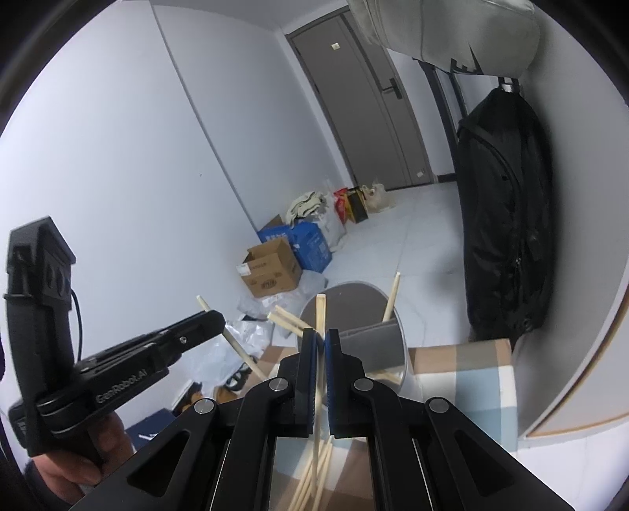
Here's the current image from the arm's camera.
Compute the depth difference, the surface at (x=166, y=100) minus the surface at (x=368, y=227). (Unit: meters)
Just about -0.94 metres.
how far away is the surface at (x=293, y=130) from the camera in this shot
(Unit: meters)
1.77 metres from the camera.
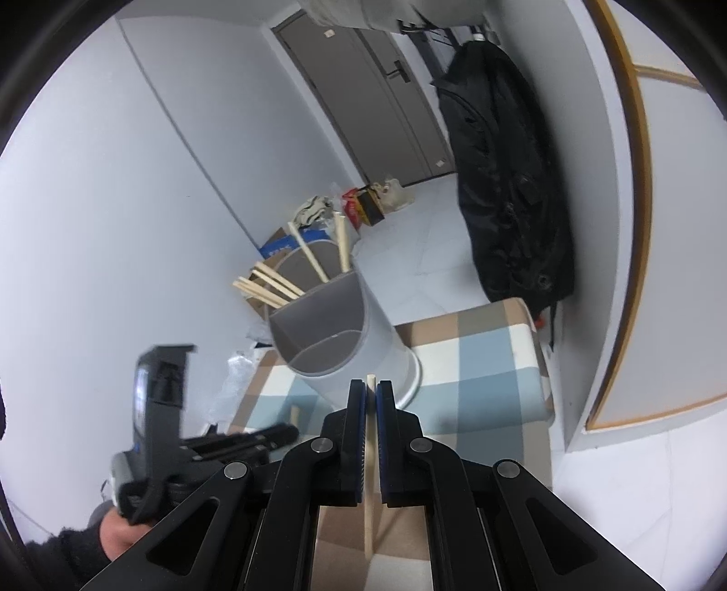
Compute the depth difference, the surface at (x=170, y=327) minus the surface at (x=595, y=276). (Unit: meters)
Just about 0.69 metres.
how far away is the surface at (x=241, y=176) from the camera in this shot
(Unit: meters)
1.37 metres from the camera.
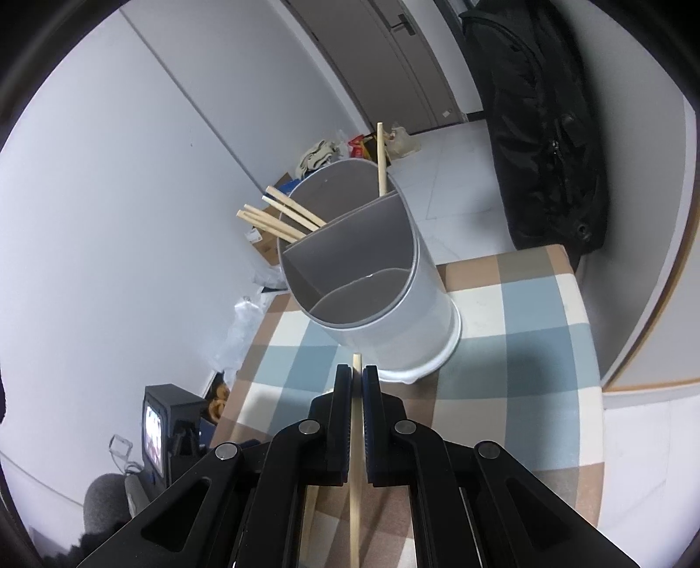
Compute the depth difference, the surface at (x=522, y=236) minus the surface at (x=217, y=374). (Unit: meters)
Just about -0.64 metres.
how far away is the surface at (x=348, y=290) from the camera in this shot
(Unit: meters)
0.20 metres from the camera.
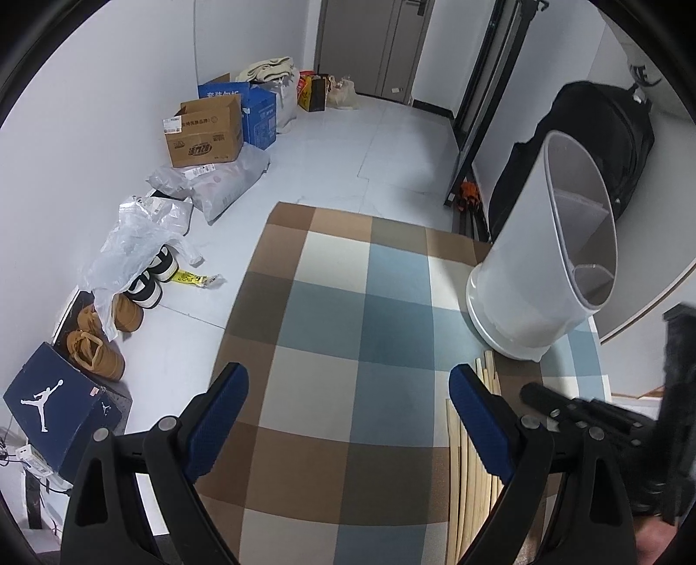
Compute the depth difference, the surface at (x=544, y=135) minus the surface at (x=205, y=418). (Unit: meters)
Just about 0.26 metres.
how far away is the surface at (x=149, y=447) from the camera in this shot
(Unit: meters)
0.05 metres from the camera.
